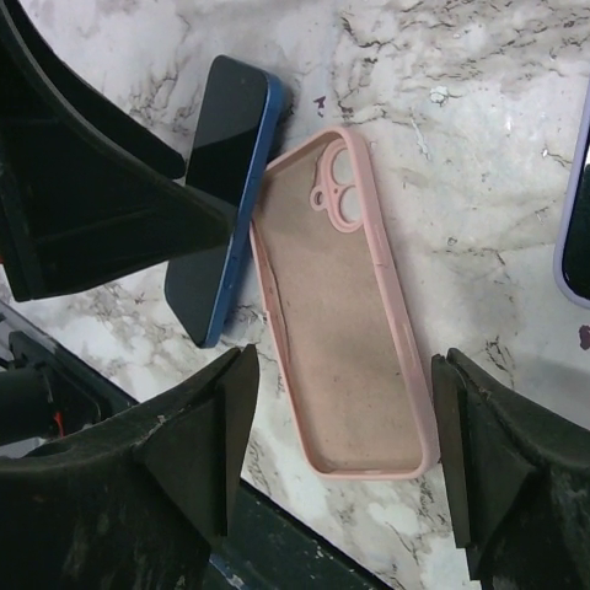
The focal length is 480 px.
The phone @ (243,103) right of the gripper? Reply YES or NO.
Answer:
NO
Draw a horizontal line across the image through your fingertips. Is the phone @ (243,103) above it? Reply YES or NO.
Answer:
YES.
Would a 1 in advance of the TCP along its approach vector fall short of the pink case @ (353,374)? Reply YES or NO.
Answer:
YES
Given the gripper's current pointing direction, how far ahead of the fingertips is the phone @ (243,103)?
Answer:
Estimated 0.135 m.
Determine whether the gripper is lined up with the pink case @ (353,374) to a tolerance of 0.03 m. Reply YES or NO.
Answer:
NO
